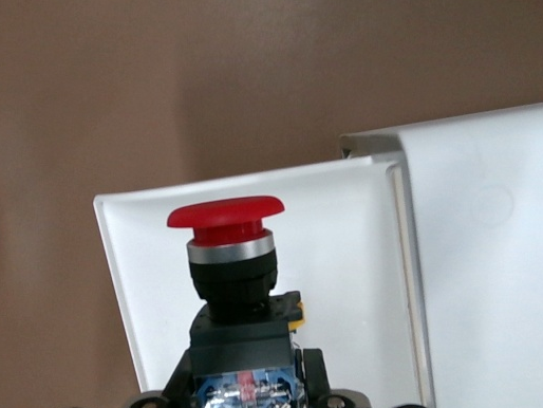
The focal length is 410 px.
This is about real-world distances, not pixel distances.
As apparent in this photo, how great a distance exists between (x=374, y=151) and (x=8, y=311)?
0.480 meters

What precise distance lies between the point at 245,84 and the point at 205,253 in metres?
0.337

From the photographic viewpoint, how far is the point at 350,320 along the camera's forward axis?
30.7 centimetres

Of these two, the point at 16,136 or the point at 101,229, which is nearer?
the point at 101,229

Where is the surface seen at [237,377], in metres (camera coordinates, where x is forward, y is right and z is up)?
(0.128, -0.011, -0.055)

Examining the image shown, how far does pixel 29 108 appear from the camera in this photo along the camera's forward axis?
17.98 inches

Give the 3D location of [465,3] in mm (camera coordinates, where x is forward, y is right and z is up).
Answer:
(404, 191, 197)

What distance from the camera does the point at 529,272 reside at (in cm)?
24.3

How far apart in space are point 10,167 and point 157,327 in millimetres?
290

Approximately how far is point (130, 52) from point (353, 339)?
1.187 ft

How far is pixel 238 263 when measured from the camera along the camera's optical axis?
12.7 cm

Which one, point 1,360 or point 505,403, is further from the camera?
point 1,360

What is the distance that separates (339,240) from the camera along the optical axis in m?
0.296

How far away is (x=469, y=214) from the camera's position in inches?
9.33

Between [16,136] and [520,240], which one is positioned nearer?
[520,240]

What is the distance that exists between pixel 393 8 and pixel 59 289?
48.6 centimetres

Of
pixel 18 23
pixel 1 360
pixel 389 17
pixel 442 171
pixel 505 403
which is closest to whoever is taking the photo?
pixel 442 171

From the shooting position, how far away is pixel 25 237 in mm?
483

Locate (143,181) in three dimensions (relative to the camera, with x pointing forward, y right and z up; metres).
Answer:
(0.460, -0.143, 0.025)

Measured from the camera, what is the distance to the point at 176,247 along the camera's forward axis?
312mm

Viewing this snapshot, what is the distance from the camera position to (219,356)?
127mm

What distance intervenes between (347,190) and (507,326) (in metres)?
0.136

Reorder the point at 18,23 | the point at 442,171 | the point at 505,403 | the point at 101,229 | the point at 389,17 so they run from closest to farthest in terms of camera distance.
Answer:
the point at 442,171 < the point at 505,403 < the point at 101,229 < the point at 389,17 < the point at 18,23
